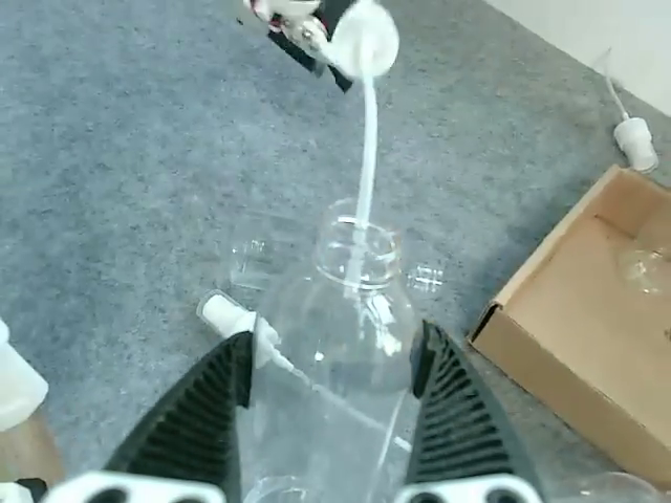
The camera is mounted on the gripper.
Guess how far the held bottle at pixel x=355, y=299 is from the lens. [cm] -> roughly 14.6 centimetres
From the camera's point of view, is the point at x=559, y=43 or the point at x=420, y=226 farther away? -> the point at x=559, y=43
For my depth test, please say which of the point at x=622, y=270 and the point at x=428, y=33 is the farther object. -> the point at x=428, y=33
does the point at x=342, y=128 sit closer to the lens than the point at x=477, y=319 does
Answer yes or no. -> no
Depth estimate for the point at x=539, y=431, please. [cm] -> roughly 23.0 centimetres
